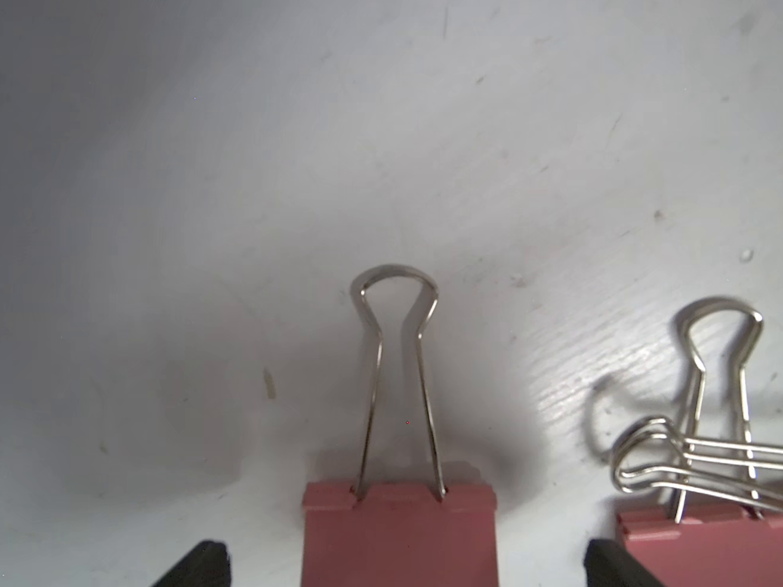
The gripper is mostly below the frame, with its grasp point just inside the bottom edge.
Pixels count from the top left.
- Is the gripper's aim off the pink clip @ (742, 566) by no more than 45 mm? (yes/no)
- No
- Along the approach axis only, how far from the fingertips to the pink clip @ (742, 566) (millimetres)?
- 6 mm
